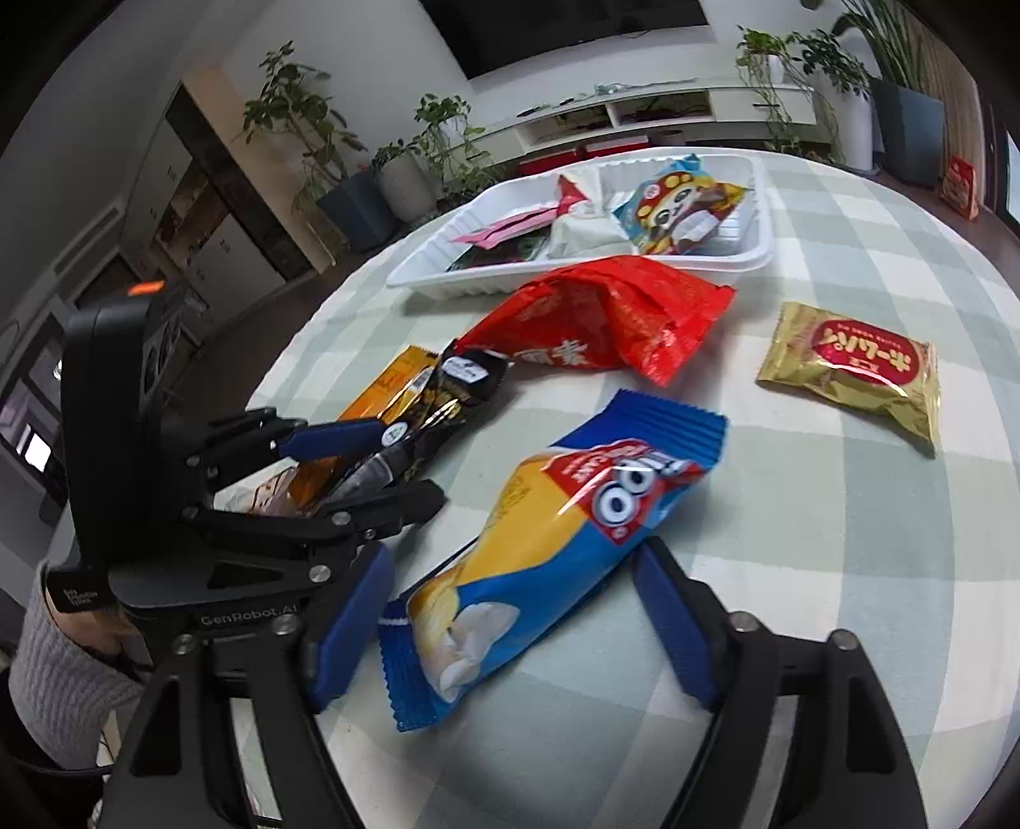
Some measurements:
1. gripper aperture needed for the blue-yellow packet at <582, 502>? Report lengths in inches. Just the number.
1.5
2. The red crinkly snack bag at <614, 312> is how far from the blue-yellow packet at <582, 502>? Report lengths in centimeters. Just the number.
7.6
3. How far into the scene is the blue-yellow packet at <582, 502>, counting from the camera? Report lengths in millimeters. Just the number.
103
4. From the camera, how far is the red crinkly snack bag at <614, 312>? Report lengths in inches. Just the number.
5.4
